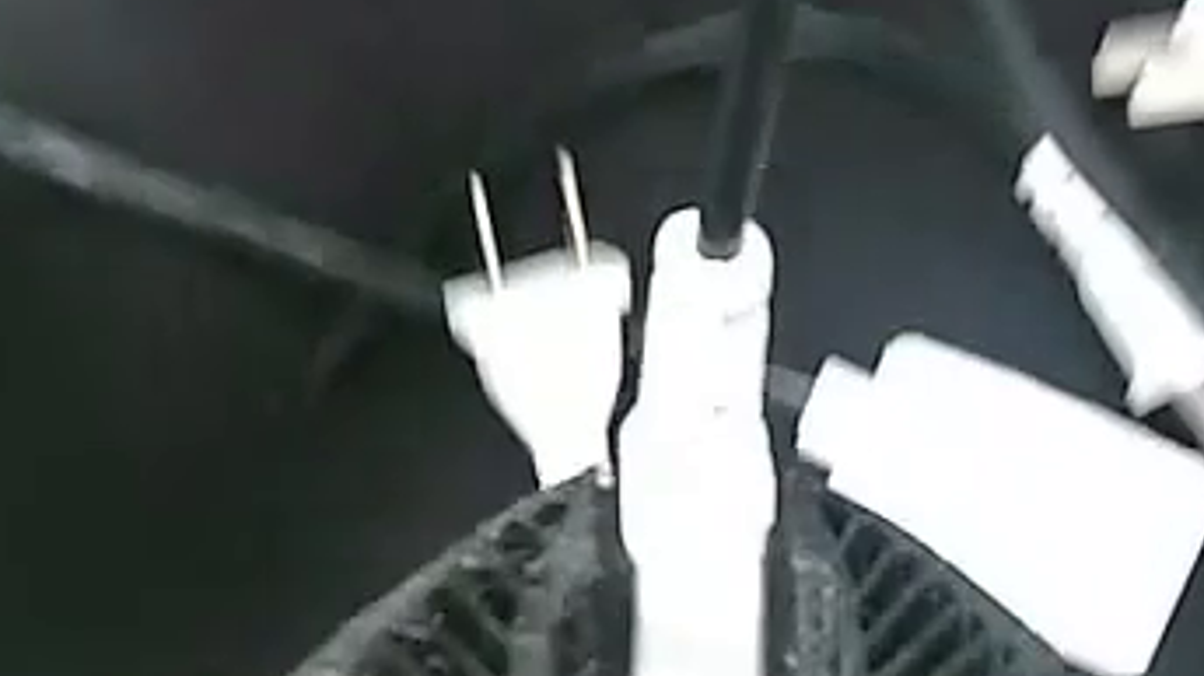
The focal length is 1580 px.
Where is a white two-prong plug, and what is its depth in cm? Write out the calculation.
Location: (537, 320)
Edges: (457, 336), (626, 307)
Size in the image = √((626 − 457)² + (336 − 307)²) = 171 px
Physical size ≈ 2.4 cm
Distance from the camera = focal length × physical size / size in the image = 1580 × 2.4 / 171 = 22.2 cm
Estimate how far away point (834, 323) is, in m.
0.23
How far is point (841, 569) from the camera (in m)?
0.12
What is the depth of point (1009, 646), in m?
0.11
